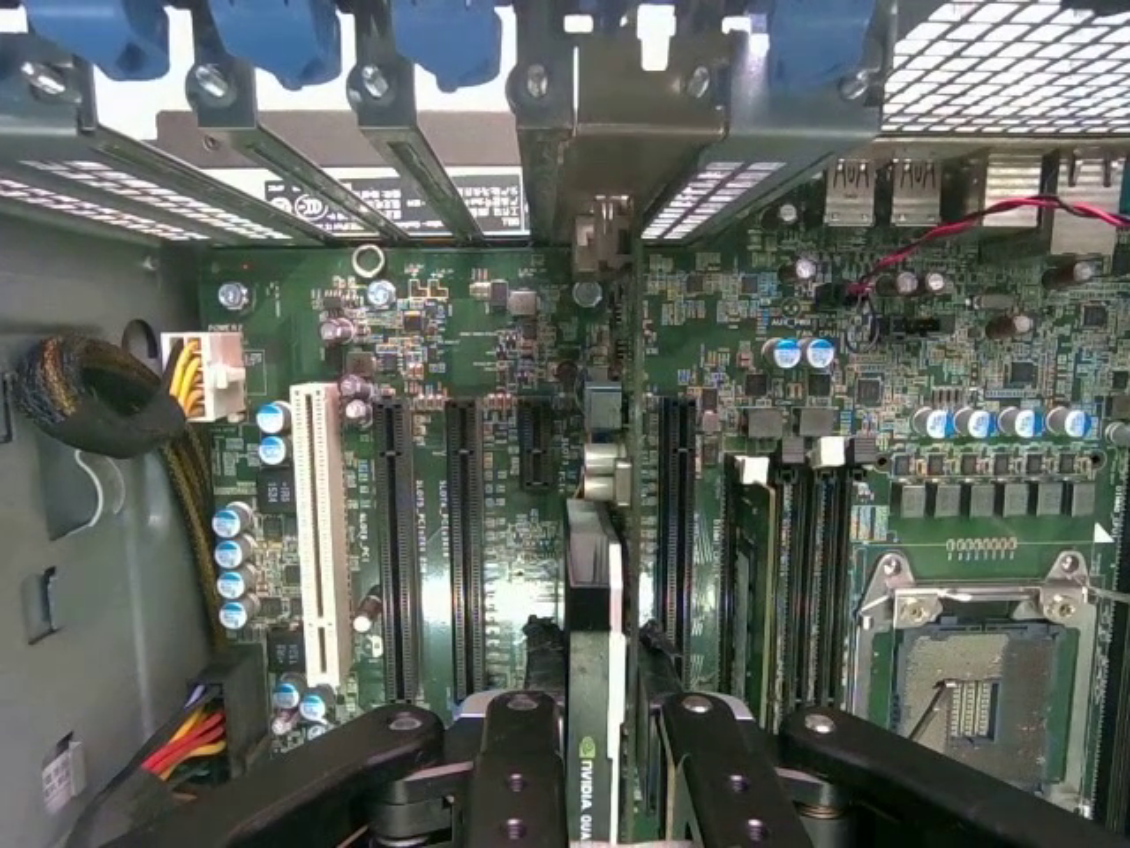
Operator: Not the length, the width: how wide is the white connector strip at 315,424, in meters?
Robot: Approx. 0.012 m.
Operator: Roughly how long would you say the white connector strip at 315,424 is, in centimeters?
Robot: Approx. 8.6 cm.
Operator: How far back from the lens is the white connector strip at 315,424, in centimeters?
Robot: Approx. 18.9 cm.
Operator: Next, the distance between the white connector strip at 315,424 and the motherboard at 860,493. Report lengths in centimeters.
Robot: Approx. 15.9 cm.
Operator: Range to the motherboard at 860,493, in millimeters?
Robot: Approx. 208 mm.
